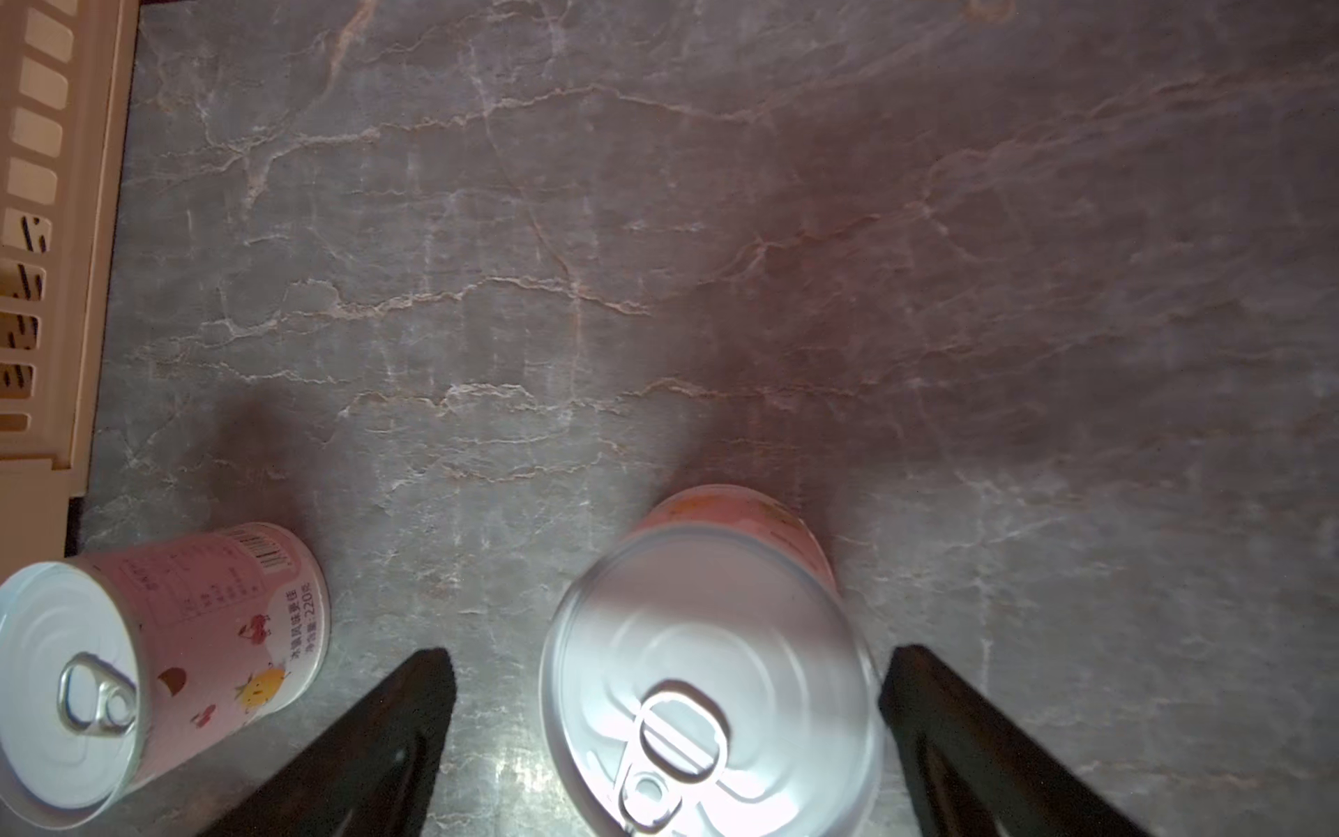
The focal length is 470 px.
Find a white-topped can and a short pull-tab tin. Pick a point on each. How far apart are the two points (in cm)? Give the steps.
White-topped can: pixel (713, 727), depth ≈ 10.3 cm
Short pull-tab tin: pixel (653, 786), depth ≈ 10.6 cm
Gap across the image ≈ 2.0 cm
Depth gap = 10.6 − 10.3 = 0.3 cm
Straight-line distance = √(gap across the image² + depth gap²) = √(2.0² + 0.3²) = 2.0 cm
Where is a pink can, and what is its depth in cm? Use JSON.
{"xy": [169, 640], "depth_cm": 14.3}
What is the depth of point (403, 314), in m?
0.195
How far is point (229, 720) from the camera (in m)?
0.163
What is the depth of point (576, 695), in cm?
10.9
